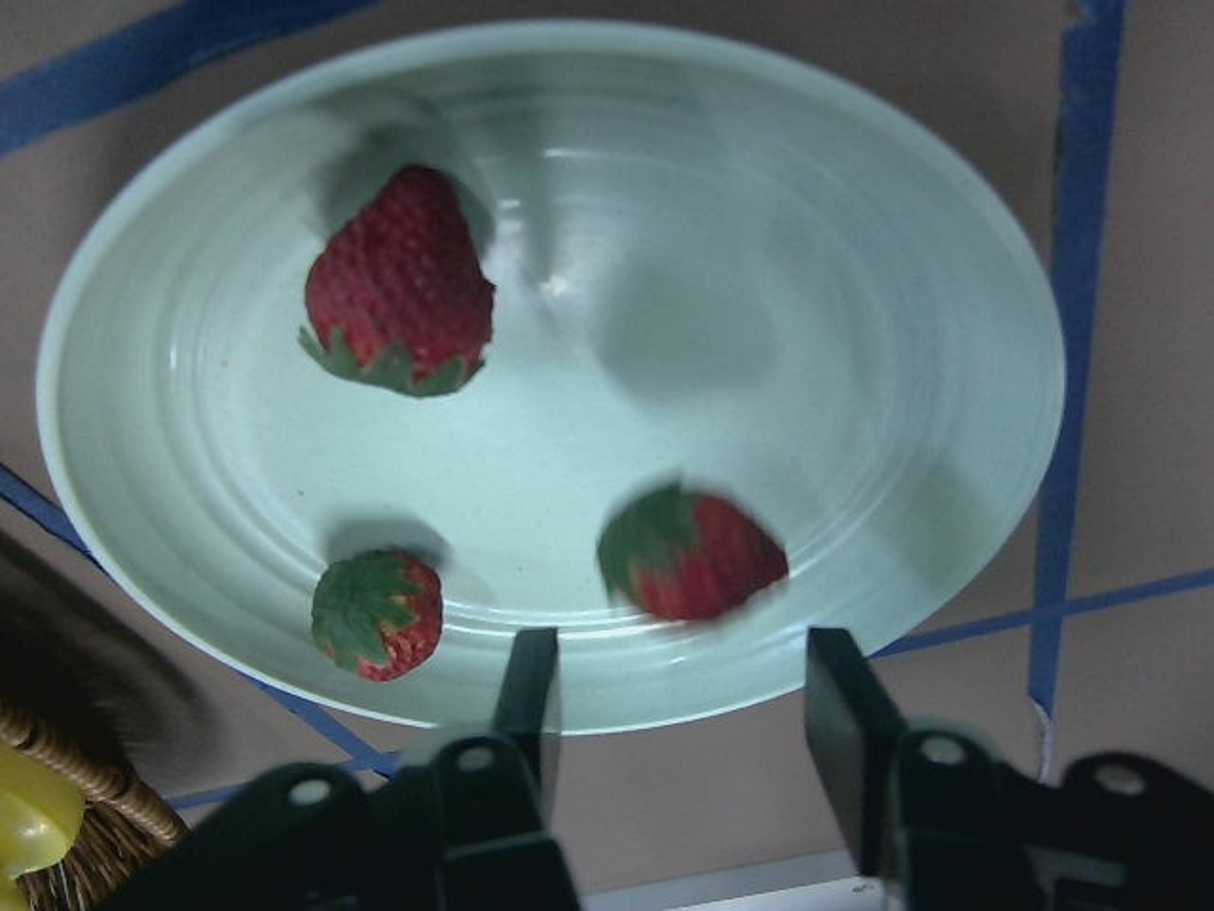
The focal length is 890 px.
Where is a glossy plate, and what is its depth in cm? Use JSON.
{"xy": [911, 247], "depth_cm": 15.4}
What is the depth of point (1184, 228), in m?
0.171
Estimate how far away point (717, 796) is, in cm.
37.0
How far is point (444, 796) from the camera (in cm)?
9.9
